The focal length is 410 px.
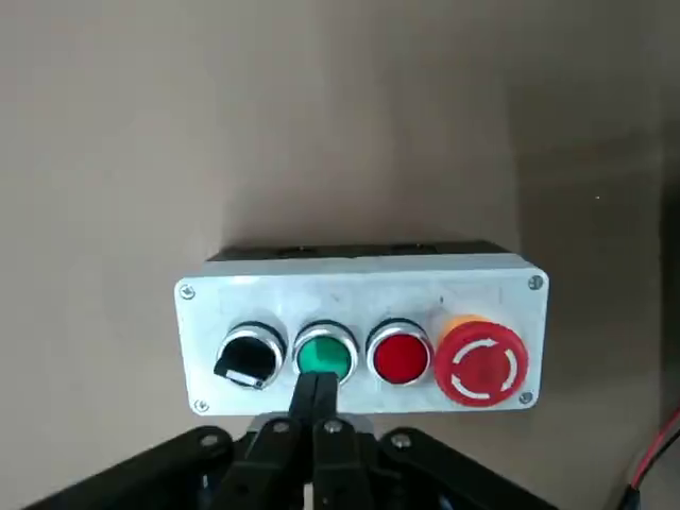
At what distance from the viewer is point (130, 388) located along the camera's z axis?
0.271 meters

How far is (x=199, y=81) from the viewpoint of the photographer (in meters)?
0.226

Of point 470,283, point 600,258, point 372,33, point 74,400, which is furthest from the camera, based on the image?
point 74,400

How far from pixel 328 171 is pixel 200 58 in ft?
0.304

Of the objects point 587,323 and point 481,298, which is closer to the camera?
point 481,298

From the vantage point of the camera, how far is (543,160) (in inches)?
9.25

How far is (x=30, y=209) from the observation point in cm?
24.4

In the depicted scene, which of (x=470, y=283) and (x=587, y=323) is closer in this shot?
(x=470, y=283)

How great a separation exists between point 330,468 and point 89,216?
0.745 feet

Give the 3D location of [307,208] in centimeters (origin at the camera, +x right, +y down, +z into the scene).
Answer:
(-2.0, -3.1, 24.2)

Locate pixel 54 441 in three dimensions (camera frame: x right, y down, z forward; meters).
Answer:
(-0.197, 0.124, 0.281)

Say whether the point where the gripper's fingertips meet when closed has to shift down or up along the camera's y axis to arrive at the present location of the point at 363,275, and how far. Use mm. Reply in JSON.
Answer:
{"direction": "up", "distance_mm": 44}

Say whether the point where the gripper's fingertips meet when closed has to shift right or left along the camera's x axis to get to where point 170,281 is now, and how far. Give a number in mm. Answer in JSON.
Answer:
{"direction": "left", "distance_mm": 97}

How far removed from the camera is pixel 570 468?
11.12 inches

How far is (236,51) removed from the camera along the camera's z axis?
0.223m

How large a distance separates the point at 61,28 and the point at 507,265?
0.860 ft

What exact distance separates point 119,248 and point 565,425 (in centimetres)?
31.0

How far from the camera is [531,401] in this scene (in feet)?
0.643

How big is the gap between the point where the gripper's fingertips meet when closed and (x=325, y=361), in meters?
0.025

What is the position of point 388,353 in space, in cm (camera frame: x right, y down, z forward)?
(2.0, 4.0, 17.8)

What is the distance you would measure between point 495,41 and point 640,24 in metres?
0.076

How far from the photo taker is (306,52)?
223mm

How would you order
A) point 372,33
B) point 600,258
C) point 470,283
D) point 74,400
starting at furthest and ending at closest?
point 74,400, point 600,258, point 372,33, point 470,283

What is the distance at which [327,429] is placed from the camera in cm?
10.9

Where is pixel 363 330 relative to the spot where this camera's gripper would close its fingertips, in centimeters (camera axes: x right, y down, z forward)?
(1.8, -1.9, 3.1)

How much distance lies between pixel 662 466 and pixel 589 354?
0.103 metres

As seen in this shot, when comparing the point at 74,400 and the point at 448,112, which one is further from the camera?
the point at 74,400
